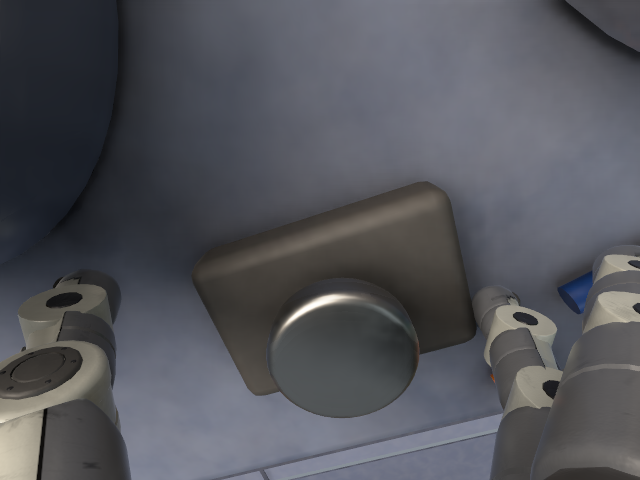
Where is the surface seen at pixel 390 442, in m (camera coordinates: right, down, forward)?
(0.279, 0.800, 1.342)

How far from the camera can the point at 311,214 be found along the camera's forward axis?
0.169 metres

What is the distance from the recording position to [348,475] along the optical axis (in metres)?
1.408

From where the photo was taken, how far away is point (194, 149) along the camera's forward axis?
0.520ft

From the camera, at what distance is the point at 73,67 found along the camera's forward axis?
118mm

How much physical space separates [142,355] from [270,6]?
0.194 meters

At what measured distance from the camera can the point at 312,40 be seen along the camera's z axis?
14.3 centimetres

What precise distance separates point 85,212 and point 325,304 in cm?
13.6

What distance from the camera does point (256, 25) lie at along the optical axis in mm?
141

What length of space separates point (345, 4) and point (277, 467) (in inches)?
64.35

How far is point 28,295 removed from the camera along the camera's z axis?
18.6 cm

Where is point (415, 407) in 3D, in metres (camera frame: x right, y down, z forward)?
(0.060, 0.105, 0.213)

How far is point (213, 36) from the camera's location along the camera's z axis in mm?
142

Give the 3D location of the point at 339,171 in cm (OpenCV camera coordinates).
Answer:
(0.9, -3.3, 16.2)

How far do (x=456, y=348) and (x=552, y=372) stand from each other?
0.097 meters

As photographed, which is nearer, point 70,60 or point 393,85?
point 70,60

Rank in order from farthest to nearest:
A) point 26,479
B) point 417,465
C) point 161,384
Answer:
1. point 417,465
2. point 161,384
3. point 26,479

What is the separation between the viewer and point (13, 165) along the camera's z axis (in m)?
0.110

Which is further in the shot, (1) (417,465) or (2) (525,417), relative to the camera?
(1) (417,465)

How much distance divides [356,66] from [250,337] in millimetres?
130

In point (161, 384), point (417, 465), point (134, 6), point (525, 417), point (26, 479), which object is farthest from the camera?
point (417, 465)

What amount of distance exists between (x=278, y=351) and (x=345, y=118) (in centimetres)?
10.3

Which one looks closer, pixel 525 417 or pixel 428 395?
pixel 525 417
